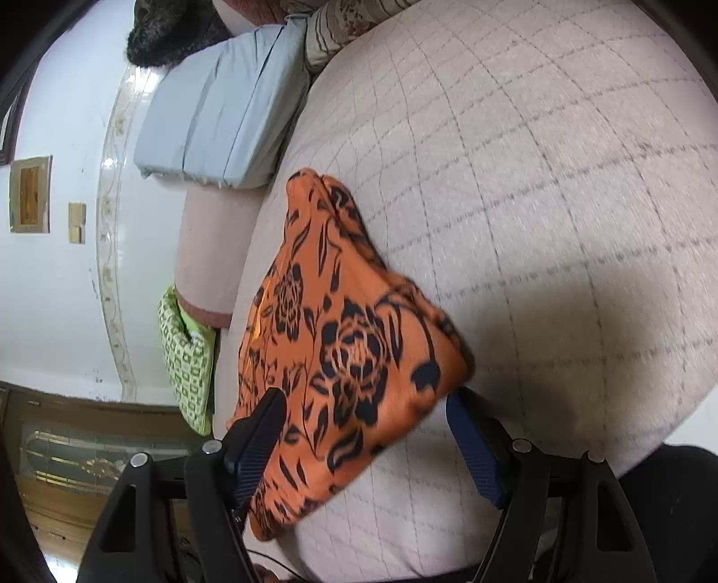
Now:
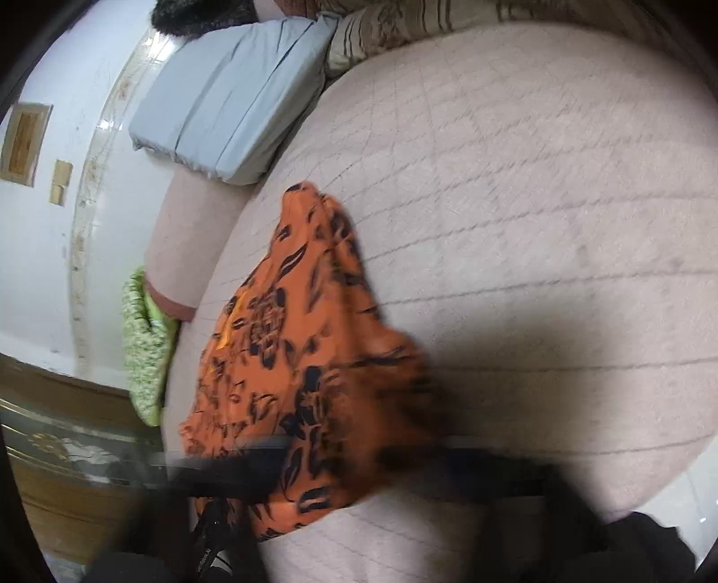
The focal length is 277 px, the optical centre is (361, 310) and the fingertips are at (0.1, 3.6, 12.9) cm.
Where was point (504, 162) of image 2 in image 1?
[466, 103]
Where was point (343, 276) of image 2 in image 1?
[346, 235]
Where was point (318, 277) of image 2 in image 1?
[323, 241]
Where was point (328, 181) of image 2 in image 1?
[326, 166]
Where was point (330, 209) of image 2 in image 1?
[329, 186]
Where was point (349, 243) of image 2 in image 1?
[348, 210]
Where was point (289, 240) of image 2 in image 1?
[297, 222]
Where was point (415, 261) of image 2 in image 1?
[404, 209]
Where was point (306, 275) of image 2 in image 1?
[314, 244]
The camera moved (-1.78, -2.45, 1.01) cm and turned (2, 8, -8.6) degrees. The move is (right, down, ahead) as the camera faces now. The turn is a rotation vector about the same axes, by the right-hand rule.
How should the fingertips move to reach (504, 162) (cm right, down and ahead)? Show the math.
Same point in image 1: (466, 103)
Lens distortion: too large to triangulate
Depth by eye: about 11.6 cm
Right of the camera: about 7.5 cm
Down from the camera: about -7.8 cm
Offset = (right, down, depth) - fingertips = (7.5, -7.8, 11.6) - (0.1, 3.6, 12.9) = (7.4, -11.4, -1.3) cm
Is that point where the fingertips would close? no
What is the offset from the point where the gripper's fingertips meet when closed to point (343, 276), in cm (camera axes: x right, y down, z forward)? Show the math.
Same point in image 1: (346, 235)
Lens distortion: small
Without the rotation = (346, 235) rotated by (-2, -8, 8.6) degrees = (318, 240)
Parallax in y = 240 - 276 = -36 px
Pixels from centre = 240 - 310 = -70 px
Depth = (focal length * move down - pixels from centre * move ahead) / parallax = (277 * (-2.45) - (-70) * 1.01) / (-36) = (-678.65 - (-70.7)) / (-36) = -607.95 / (-36) = 16.9 cm
Right of the camera = (x - centre x) * depth / focal length = (343 - 361) * 16.9 / 277 = -1.1 cm
Down from the camera = (y - centre y) * depth / focal length = (276 - 310) * 16.9 / 277 = -2.1 cm
Offset = (right, down, depth) - fingertips = (-1.1, -2.1, 16.9) - (0.1, 3.6, 12.9) = (-1.2, -5.7, 4.0) cm
Is that point where the fingertips would close? no
